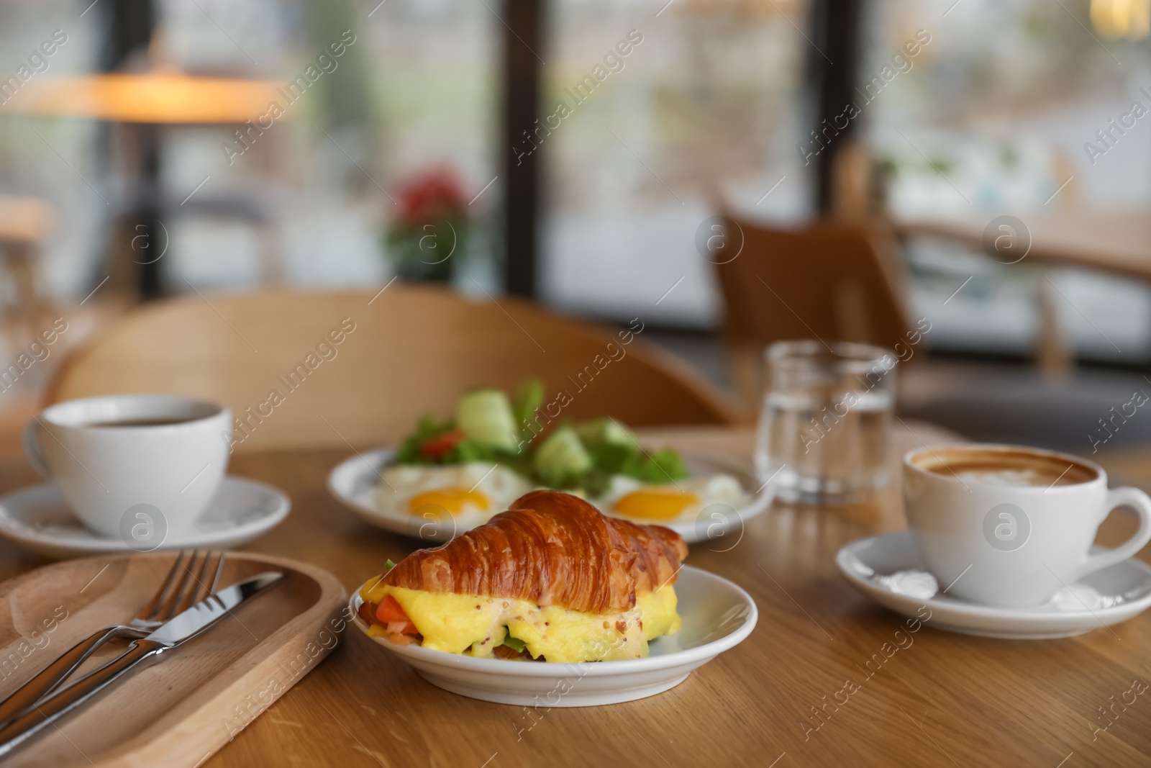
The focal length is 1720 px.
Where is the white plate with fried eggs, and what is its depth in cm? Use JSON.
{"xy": [501, 486], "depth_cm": 100.7}
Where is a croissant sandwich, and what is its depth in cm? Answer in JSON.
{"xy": [535, 587], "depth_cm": 75.8}
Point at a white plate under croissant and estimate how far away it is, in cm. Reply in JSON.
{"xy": [598, 679], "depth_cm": 74.5}
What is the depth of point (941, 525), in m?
0.87
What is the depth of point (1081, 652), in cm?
83.6
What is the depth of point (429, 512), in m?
0.96
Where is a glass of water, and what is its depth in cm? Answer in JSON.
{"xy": [826, 420], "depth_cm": 109.8}
